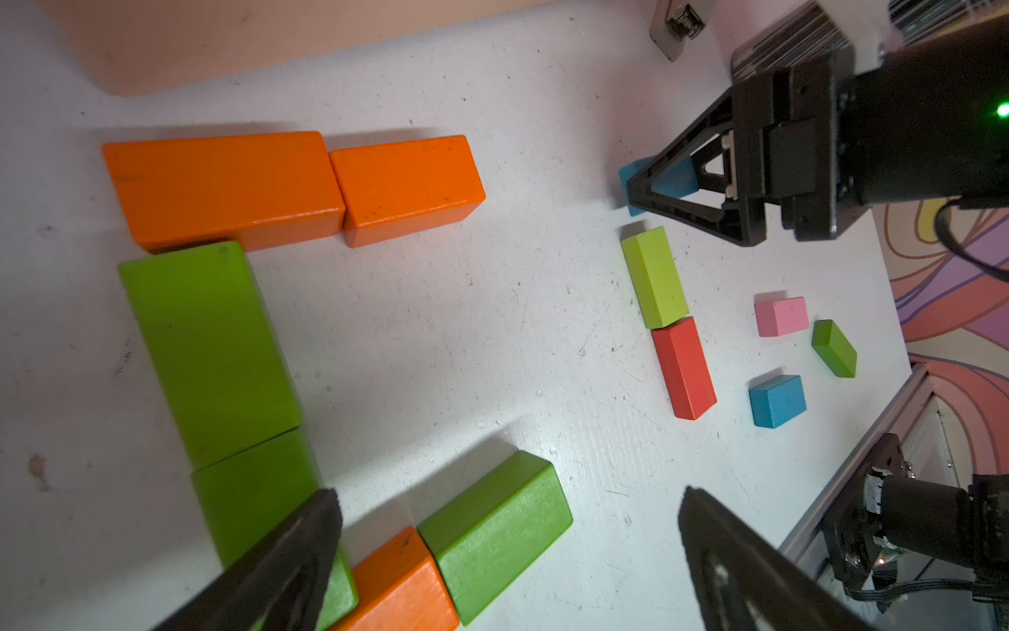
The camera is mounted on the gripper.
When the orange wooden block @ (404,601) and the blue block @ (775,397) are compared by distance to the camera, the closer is the orange wooden block.
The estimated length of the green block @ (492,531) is 5.8 cm.
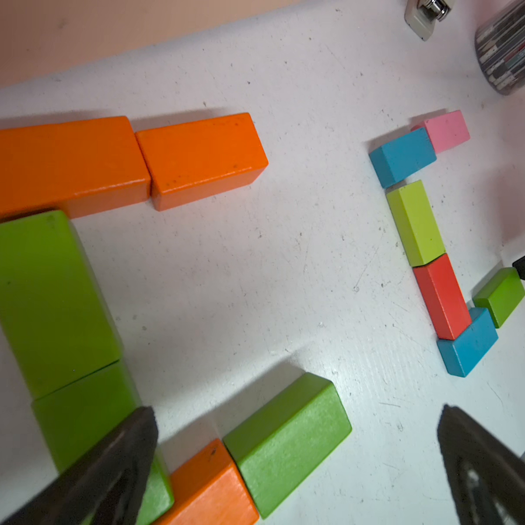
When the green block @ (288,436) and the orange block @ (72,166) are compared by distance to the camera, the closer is the orange block.
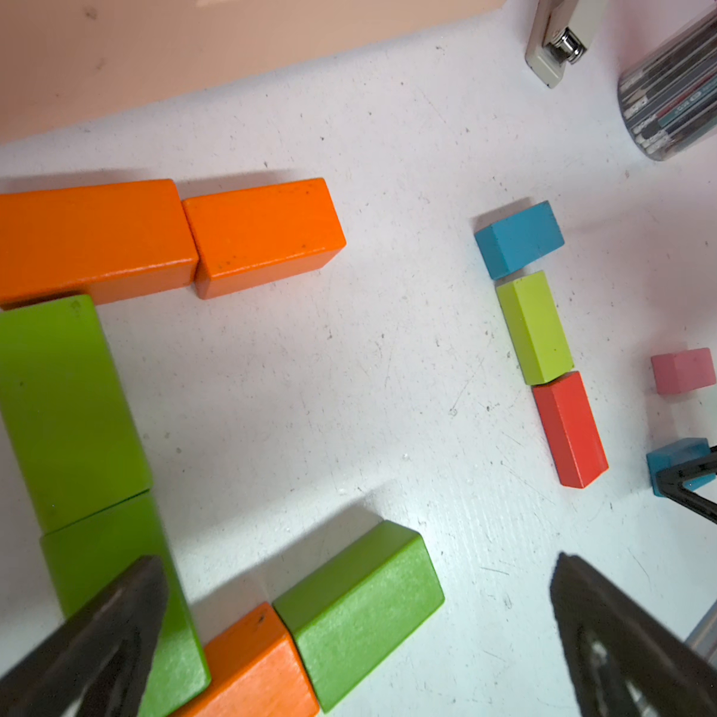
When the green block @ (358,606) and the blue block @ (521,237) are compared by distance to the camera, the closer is the green block.
